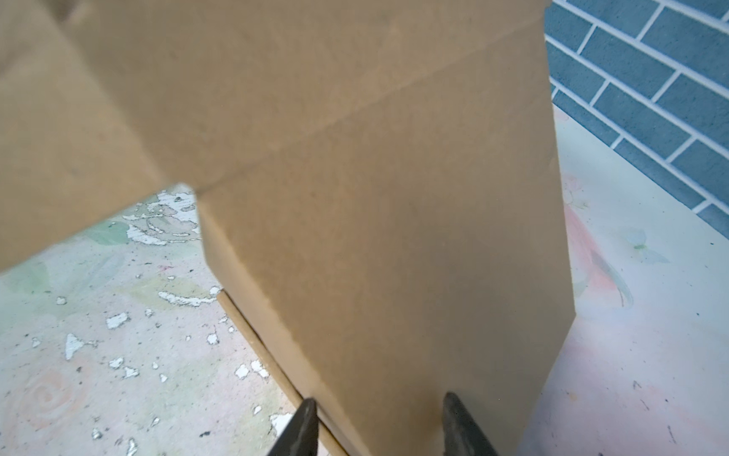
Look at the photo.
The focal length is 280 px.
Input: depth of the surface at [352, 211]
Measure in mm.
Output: 76 millimeters
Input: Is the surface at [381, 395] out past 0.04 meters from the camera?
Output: yep
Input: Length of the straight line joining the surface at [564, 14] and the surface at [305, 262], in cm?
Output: 57.4 centimeters
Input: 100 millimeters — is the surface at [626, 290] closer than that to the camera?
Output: nope
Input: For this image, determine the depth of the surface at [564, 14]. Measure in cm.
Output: 43.8 centimeters
